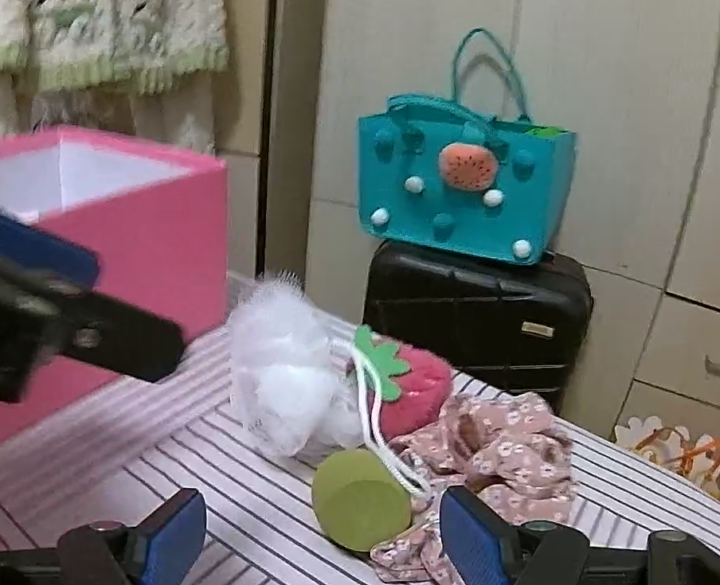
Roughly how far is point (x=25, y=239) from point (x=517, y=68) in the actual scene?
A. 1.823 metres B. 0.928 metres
B. 0.928 metres
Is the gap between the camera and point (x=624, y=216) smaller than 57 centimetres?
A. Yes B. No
B. No
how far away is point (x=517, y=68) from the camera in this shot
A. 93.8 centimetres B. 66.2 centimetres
A. 93.8 centimetres
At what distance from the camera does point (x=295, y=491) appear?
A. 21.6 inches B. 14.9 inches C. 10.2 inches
C. 10.2 inches
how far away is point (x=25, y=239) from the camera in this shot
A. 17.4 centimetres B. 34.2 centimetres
A. 17.4 centimetres
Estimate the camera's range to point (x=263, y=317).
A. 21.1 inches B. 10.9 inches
B. 10.9 inches
